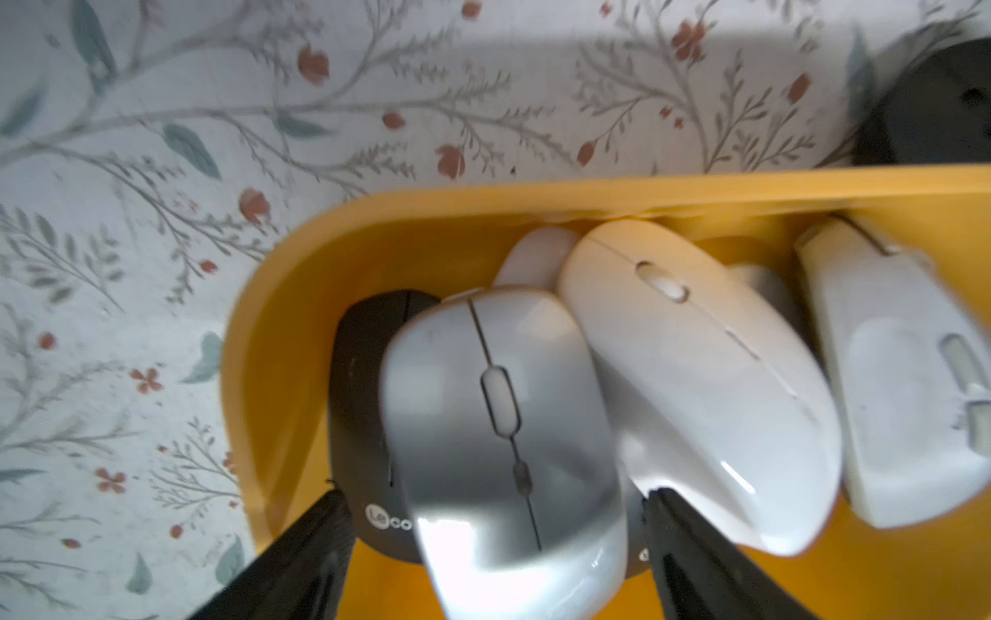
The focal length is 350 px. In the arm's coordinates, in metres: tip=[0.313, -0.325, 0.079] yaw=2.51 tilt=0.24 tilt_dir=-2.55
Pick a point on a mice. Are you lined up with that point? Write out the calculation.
Mice: at (493, 409)
Where the gripper would land: (494, 506)
Gap right in the image: about -0.001 m
Gap up in the image: about 0.030 m
Image right, in the arm's axes = (cos(yaw), sin(yaw)) = (cos(2.51), sin(2.51)) = (-0.807, 0.590)
Image up, in the arm's axes = (-sin(yaw), cos(yaw)) = (-0.590, -0.807)
Move = gap right * image right + gap up * image up = -0.001 * (-0.807, 0.590) + 0.030 * (-0.590, -0.807) = (-0.017, -0.025) m
Goal = tip + move = (0.313, -0.325) + (-0.017, -0.025) = (0.296, -0.350) m
Length of the move = sqrt((-0.017)^2 + (-0.025)^2) = 0.030 m
Lined up (within 0.02 m)? 0.030 >= 0.02, so no
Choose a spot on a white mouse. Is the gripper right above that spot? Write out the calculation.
White mouse: at (889, 300)
Where the gripper would land: (494, 506)
Gap right in the image: about 0.108 m
Gap up in the image: about 0.051 m
Image right, in the arm's axes = (cos(yaw), sin(yaw)) = (cos(2.51), sin(2.51)) = (-0.807, 0.590)
Image up, in the arm's axes = (-sin(yaw), cos(yaw)) = (-0.590, -0.807)
Move = gap right * image right + gap up * image up = 0.108 * (-0.807, 0.590) + 0.051 * (-0.590, -0.807) = (-0.117, 0.023) m
Goal = tip + move = (0.313, -0.325) + (-0.117, 0.023) = (0.196, -0.302) m
Length of the move = sqrt((-0.117)^2 + 0.023^2) = 0.119 m
Lined up (within 0.02 m)? 0.119 >= 0.02, so no
